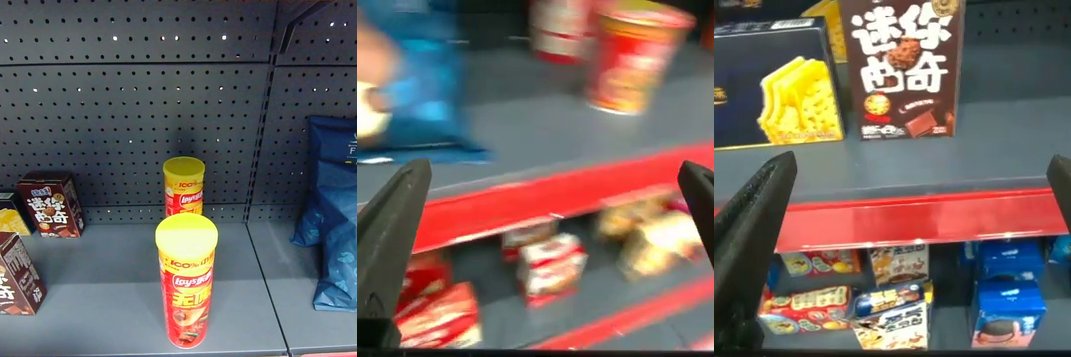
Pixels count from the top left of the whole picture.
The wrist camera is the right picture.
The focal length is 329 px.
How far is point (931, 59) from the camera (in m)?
0.258
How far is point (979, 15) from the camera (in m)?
0.445
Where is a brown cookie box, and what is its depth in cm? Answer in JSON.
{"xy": [901, 64], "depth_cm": 25.9}
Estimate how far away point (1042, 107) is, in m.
0.339
